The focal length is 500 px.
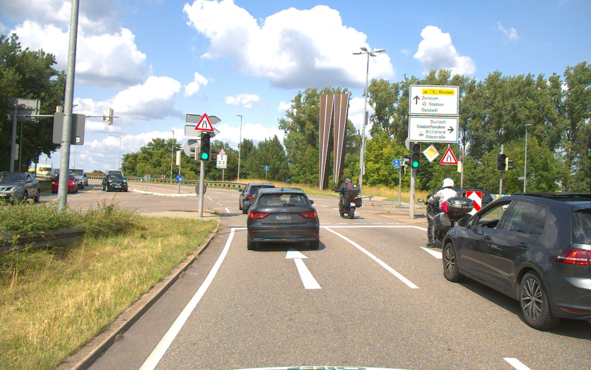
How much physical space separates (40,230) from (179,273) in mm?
2292

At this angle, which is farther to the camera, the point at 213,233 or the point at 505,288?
the point at 213,233

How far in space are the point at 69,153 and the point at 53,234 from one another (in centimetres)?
210

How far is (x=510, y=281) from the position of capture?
623cm

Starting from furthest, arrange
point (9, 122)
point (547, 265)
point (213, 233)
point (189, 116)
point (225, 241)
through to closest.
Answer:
point (9, 122)
point (189, 116)
point (213, 233)
point (225, 241)
point (547, 265)

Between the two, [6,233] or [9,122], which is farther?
[9,122]

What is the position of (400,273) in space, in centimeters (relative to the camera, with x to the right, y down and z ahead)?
(173, 150, 854)

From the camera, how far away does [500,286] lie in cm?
646

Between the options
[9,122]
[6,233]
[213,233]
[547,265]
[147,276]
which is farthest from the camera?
[9,122]

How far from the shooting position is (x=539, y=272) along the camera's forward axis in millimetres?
5549

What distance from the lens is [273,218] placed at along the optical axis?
10.7 metres

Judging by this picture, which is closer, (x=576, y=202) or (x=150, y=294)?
(x=576, y=202)

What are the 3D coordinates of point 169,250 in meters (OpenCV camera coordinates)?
(-2.66, 1.32, 10.11)

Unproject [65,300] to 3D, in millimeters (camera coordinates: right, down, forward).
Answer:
(-2720, 1299, 5750)

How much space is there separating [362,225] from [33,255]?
12520 mm

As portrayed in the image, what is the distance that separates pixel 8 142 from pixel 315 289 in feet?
143

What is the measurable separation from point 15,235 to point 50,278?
2.34ft

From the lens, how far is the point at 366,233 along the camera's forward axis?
15.3m

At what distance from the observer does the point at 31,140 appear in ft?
183

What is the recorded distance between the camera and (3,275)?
610 cm

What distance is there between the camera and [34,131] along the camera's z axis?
46.7 m

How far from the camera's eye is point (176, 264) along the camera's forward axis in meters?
8.77

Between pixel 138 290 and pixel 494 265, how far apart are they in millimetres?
4768
